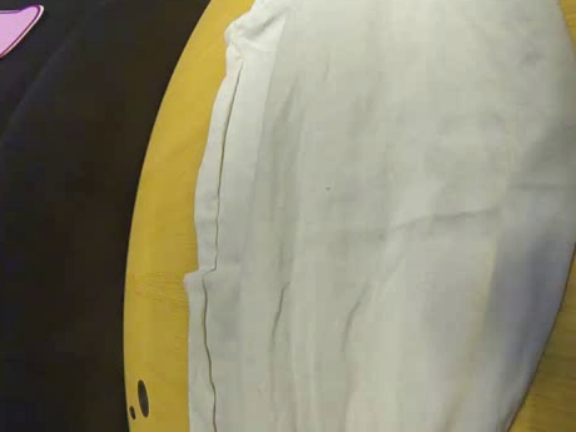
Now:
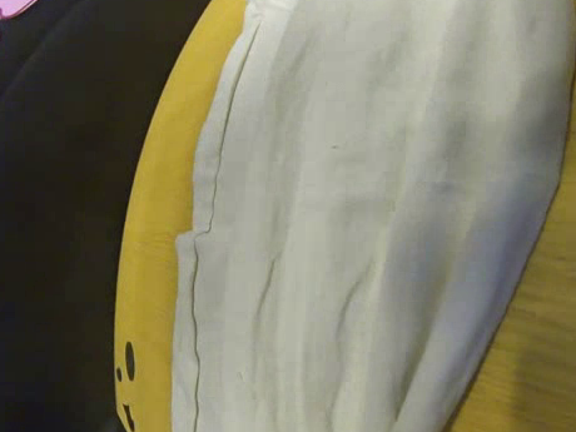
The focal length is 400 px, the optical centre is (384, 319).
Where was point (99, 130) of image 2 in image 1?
[94, 176]
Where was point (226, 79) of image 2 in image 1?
[216, 123]
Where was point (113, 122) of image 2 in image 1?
[107, 167]
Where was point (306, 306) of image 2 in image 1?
[312, 330]
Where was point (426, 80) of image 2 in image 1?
[395, 126]
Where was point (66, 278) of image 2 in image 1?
[75, 320]
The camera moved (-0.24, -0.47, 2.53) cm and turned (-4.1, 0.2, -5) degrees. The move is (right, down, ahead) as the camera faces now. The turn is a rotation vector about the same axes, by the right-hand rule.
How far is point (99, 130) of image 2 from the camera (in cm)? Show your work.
Same point in image 1: (94, 176)
Lens distortion: too large to triangulate
Depth ≈ 44.7 cm
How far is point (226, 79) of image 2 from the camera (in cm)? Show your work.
Same point in image 1: (216, 123)
Lens distortion: too large to triangulate
Depth ≈ 27.0 cm
